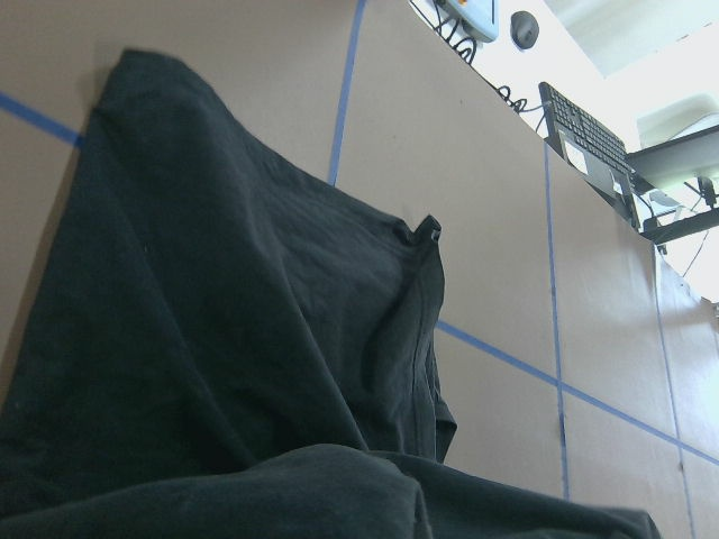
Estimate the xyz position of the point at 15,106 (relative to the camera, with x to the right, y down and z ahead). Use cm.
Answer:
(-20.4, -9.8, 30.7)

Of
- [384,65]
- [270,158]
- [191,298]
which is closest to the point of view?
[191,298]

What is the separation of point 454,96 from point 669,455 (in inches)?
26.69

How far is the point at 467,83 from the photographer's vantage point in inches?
28.21

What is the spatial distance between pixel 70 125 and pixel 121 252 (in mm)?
89

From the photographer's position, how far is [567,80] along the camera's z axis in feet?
4.394

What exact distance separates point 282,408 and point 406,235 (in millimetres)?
225

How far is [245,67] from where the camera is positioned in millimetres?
443

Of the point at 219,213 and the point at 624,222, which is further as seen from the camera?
the point at 624,222

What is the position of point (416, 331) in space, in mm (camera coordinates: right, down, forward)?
(50, 53, 467)

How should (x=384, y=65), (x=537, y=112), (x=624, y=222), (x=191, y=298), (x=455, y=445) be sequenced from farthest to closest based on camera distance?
(x=537, y=112)
(x=624, y=222)
(x=384, y=65)
(x=455, y=445)
(x=191, y=298)

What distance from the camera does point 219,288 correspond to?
35.0cm

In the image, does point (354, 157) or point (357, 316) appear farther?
point (354, 157)

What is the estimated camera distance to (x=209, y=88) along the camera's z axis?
1.253ft

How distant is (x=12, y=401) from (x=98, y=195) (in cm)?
12.7

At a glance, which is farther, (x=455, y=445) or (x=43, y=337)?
(x=455, y=445)

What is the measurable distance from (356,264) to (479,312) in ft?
0.658

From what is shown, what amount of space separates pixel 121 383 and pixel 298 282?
0.459 feet

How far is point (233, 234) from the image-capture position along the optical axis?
0.365m

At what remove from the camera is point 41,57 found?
0.326 meters

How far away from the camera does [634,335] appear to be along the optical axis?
891mm

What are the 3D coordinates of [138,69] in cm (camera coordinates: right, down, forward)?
(-15.0, -13.8, 35.3)

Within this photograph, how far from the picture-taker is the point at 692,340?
111.6 cm
